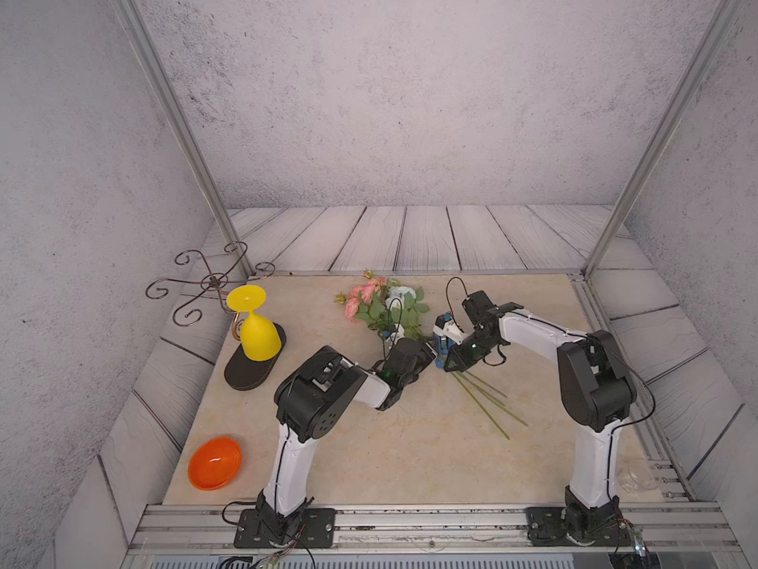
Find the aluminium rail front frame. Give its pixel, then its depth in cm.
(672, 529), 75.5 cm
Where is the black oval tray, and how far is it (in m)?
(239, 371), 0.973 m
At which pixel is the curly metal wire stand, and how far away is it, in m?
(235, 251), 1.176 m
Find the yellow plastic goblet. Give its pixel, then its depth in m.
(261, 343), 0.783 m
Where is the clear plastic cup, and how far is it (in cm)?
(641, 474), 81.2 cm
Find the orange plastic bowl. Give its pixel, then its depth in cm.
(215, 462), 81.7 cm
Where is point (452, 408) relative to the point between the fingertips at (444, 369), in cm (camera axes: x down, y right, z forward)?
9.9, 1.9, -1.3
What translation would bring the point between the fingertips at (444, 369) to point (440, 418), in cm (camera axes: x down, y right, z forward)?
11.8, -1.4, -3.8
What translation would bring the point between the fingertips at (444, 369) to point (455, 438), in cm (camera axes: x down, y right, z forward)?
15.4, 1.8, -7.5
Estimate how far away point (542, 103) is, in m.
0.862
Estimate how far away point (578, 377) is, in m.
0.536
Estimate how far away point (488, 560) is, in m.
0.715
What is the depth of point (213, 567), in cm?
71.4
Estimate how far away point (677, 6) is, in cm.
72.6
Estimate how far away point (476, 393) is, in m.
0.895
